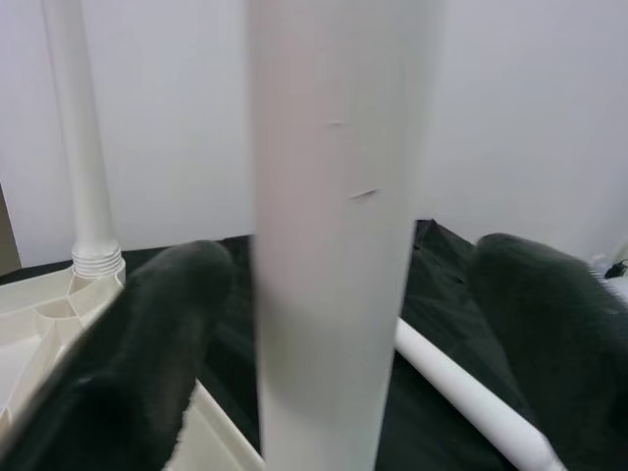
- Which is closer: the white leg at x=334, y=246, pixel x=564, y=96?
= white leg at x=334, y=246
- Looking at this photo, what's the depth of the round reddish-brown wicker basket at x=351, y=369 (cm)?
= not in frame
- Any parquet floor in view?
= no
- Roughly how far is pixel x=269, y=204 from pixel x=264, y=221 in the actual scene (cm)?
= 0.6
